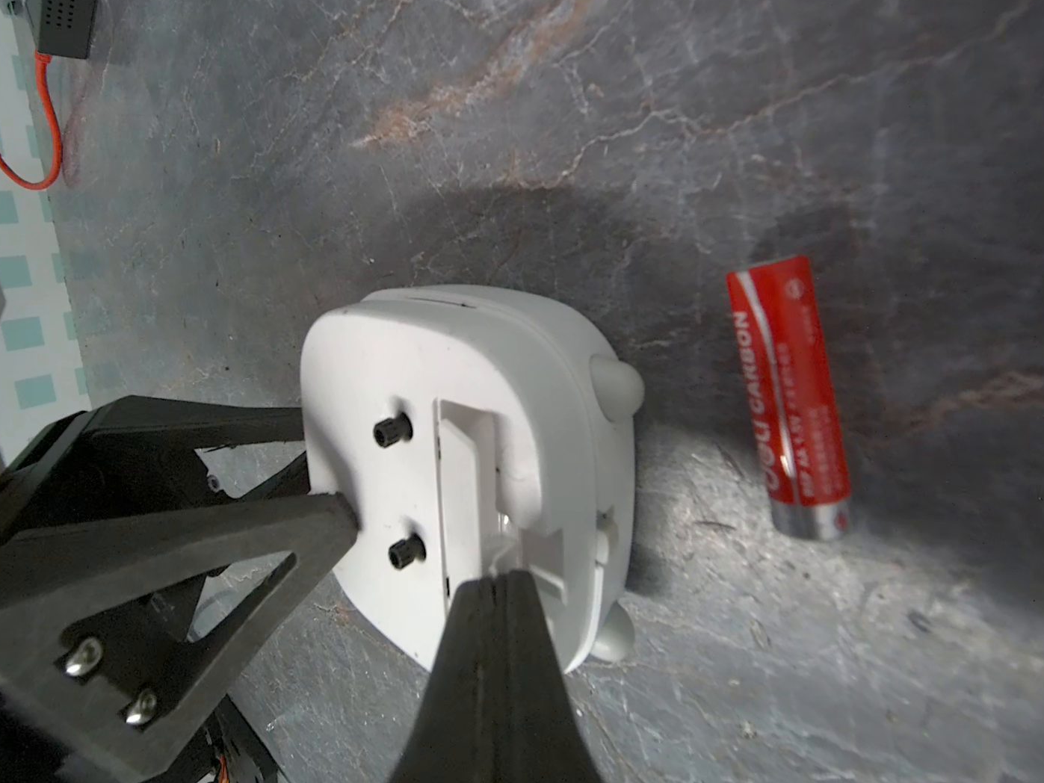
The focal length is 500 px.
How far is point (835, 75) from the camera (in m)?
0.086
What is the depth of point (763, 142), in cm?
9.5
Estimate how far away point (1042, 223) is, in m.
0.074
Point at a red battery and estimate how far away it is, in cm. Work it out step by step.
Location: (775, 305)
Endpoints: (765, 264), (817, 539)
Size in pixels = √((817 − 765)² + (539 − 264)²) = 280 px
Real size ≈ 4.7 cm
Distance = focal length × real size ÷ size in pixels = 500 × 4.7 ÷ 280 = 8.4 cm
